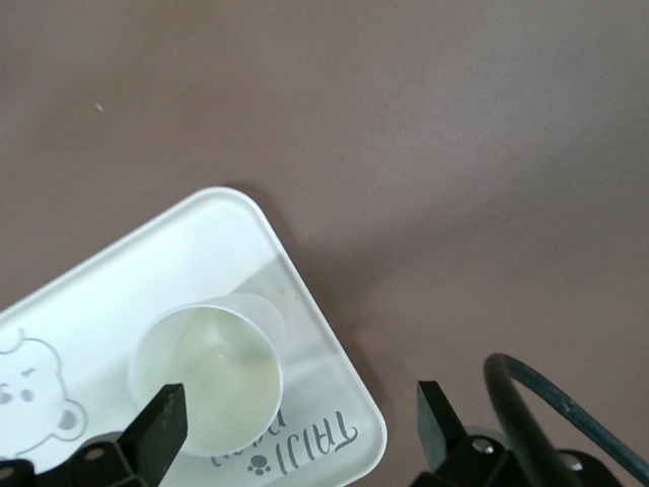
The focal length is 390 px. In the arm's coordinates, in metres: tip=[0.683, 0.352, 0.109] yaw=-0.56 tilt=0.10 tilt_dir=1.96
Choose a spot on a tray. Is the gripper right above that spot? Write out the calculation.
Tray: pixel (68, 335)
Going straight down, the gripper lands at: (321, 324)
Gap right in the picture ≈ -0.185 m
Gap up in the picture ≈ -0.011 m
Picture right, in the arm's axes = (cos(yaw), sin(yaw)) = (cos(-0.56), sin(-0.56)) = (0.847, -0.531)
Picture up, in the arm's axes = (-sin(yaw), cos(yaw)) = (0.531, 0.847)
Move = gap right · picture right + gap up · picture up = -0.185 · (0.847, -0.531) + (-0.011) · (0.531, 0.847) = (-0.163, 0.089) m
Goal = tip + move = (0.683, 0.352) + (-0.163, 0.089) = (0.520, 0.441) m
Distance to move = √((-0.163)² + 0.089²) = 0.186 m
Lined up (within 0.02 m)? 0.186 ≥ 0.02, so no
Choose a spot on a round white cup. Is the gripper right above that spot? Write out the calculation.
Round white cup: pixel (219, 345)
Going straight down, the gripper lands at: (321, 324)
Gap right in the picture ≈ -0.069 m
Gap up in the picture ≈ -0.012 m
Picture right, in the arm's axes = (cos(yaw), sin(yaw)) = (cos(-0.56), sin(-0.56)) = (0.847, -0.531)
Picture up, in the arm's axes = (-sin(yaw), cos(yaw)) = (0.531, 0.847)
Move = gap right · picture right + gap up · picture up = -0.069 · (0.847, -0.531) + (-0.012) · (0.531, 0.847) = (-0.065, 0.026) m
Goal = tip + move = (0.683, 0.352) + (-0.065, 0.026) = (0.618, 0.378) m
Distance to move = √((-0.065)² + 0.026²) = 0.070 m
Lined up (within 0.02 m)? 0.070 ≥ 0.02, so no
